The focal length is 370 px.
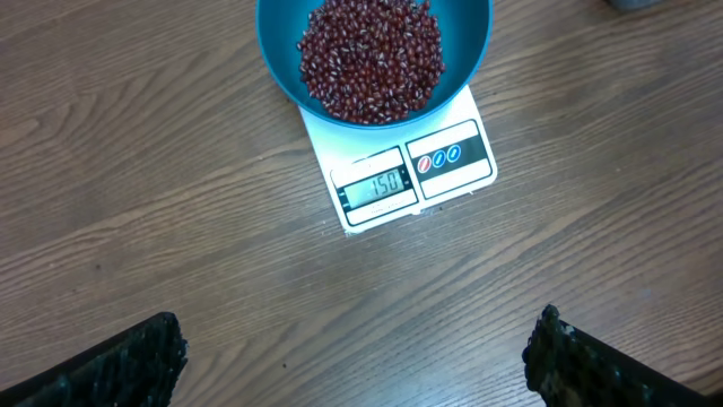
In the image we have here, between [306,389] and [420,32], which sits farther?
[306,389]

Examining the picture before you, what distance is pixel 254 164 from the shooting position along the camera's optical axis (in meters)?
0.359

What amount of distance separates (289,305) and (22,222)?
28.1 cm

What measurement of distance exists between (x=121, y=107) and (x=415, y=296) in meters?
0.346

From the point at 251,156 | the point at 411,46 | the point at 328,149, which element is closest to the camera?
the point at 411,46

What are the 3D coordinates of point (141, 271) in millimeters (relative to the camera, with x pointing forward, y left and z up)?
(357, 217, -66)

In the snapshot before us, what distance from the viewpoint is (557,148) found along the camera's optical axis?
13.93 inches

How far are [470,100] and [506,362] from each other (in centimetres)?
24.9

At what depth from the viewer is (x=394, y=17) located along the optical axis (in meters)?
0.307

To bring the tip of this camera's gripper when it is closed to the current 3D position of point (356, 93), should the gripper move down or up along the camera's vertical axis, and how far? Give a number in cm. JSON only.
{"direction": "up", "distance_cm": 12.5}

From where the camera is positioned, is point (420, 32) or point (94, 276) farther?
point (94, 276)

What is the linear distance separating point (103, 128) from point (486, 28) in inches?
14.44

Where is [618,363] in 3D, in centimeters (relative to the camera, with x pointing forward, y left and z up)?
(6.8, -4.8, -3.0)

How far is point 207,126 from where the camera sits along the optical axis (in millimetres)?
362

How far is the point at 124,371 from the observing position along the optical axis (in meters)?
0.074

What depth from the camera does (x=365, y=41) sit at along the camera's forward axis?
0.988 feet

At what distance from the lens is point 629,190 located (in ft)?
1.151

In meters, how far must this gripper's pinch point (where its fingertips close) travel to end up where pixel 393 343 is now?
0.275

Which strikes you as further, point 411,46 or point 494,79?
point 494,79

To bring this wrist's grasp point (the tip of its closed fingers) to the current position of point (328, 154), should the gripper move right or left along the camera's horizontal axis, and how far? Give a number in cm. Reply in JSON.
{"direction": "left", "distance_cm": 3.1}

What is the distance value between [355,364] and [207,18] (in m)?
0.372

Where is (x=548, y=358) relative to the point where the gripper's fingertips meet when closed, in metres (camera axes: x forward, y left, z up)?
(-0.005, -0.047, -0.005)

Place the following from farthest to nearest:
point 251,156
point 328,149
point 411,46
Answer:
1. point 251,156
2. point 328,149
3. point 411,46

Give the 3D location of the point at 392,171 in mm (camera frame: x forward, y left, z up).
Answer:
(338, -27, 31)

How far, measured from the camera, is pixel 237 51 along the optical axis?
0.364 meters

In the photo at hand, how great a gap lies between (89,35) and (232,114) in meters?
0.170

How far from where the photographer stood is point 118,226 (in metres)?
0.360
